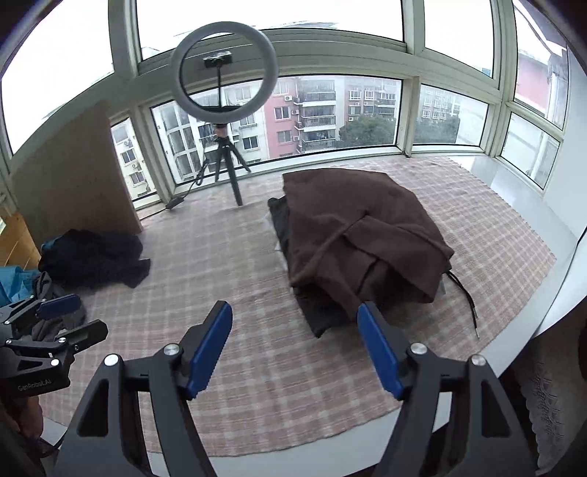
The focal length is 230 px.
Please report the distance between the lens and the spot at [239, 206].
It's roughly 23.4 inches from the lens.
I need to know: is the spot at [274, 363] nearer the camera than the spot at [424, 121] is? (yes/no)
Yes
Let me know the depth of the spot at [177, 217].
23.1 inches or so.
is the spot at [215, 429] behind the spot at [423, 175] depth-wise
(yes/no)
No
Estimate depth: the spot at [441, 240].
Maybe 11.4 inches.
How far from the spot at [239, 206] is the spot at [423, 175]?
Roughly 24.3 inches in a straight line.
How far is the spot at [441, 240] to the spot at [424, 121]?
Somewhere around 34.5 inches.
